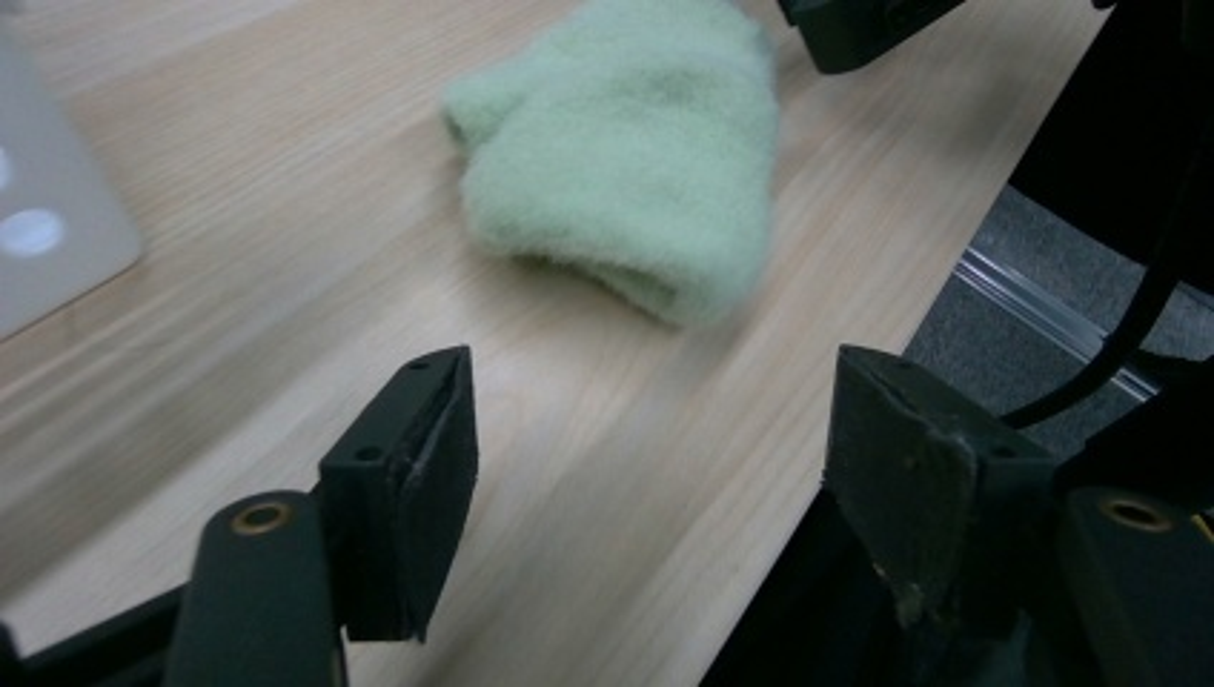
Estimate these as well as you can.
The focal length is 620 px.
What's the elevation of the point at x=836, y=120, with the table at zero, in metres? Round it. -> 0.00
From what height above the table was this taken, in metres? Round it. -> 0.13
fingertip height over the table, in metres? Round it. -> 0.03
